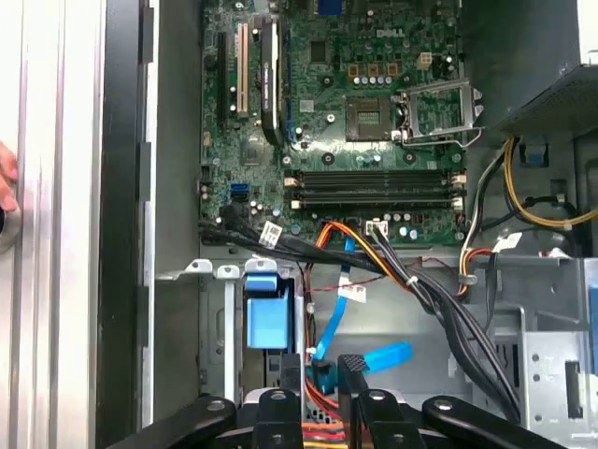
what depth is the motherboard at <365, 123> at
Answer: About 34.9 cm.
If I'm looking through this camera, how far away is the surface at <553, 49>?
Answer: About 23.0 cm.
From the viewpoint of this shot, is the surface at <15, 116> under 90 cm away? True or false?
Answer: True.
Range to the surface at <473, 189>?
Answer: About 34.3 cm.
